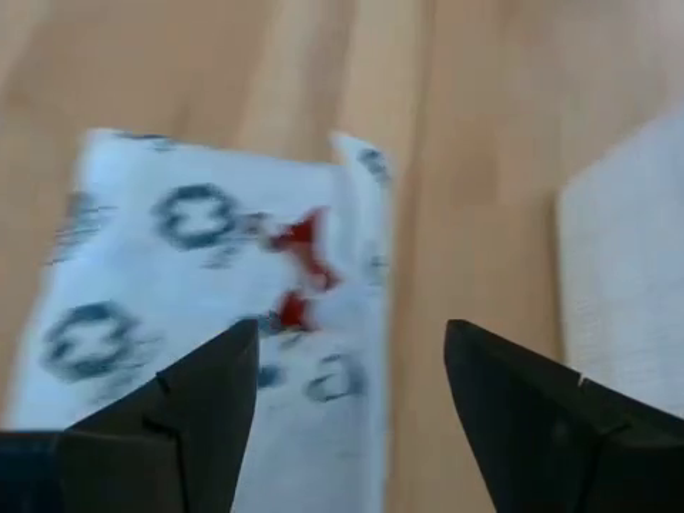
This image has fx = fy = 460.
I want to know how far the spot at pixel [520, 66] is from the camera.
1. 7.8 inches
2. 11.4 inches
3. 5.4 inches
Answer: 2.
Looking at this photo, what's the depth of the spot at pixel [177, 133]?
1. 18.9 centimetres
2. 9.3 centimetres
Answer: 1.
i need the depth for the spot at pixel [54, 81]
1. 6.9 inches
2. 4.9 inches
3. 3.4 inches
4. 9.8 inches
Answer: 1.
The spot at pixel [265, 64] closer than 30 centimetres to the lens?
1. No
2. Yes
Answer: 2.
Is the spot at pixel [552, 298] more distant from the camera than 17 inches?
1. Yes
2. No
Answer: 2.
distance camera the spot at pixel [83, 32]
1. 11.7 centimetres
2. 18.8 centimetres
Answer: 2.
